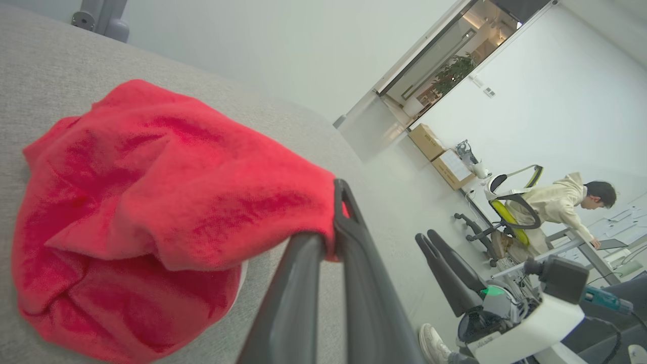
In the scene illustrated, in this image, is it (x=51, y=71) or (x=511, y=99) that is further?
(x=511, y=99)

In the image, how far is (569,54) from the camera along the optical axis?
2.52 meters

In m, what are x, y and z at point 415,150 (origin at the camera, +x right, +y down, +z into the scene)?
(1.199, -0.316, 3.203)

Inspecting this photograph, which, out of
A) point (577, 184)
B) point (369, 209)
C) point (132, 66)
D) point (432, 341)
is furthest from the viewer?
point (577, 184)

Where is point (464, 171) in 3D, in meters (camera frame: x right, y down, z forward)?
(1.759, -0.039, 3.055)

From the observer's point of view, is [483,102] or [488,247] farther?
[483,102]

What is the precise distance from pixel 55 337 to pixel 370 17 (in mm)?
877

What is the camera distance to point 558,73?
2.58m

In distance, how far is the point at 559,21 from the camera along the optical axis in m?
2.56

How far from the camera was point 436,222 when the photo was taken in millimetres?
1926

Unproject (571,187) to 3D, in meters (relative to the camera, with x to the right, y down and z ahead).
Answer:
(1.878, 0.098, 1.790)

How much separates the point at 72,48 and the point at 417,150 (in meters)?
3.38

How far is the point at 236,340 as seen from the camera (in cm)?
17.8

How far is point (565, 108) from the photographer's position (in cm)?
255.5

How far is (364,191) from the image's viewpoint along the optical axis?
477 millimetres

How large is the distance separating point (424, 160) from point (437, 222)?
4.734 feet

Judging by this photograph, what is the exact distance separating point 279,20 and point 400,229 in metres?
0.58

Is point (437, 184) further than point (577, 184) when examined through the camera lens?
Yes

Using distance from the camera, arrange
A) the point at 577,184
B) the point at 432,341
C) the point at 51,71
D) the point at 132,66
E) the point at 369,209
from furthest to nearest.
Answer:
1. the point at 577,184
2. the point at 432,341
3. the point at 369,209
4. the point at 132,66
5. the point at 51,71

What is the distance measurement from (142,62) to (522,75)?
12.059 ft

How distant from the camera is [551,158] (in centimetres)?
262.8

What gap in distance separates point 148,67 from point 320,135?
0.31m

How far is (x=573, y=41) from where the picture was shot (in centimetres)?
249.4
